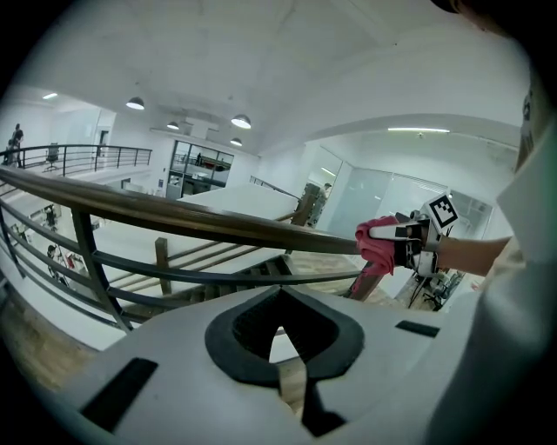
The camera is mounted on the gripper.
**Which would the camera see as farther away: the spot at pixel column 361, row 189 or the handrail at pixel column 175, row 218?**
spot at pixel column 361, row 189

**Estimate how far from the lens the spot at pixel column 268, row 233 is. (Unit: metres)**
0.38

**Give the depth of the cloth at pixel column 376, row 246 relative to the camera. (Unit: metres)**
0.23

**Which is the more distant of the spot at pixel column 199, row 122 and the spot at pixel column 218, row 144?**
spot at pixel column 218, row 144

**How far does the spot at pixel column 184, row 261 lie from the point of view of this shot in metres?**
1.83

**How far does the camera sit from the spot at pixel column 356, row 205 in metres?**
3.27

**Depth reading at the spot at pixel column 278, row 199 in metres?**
2.02

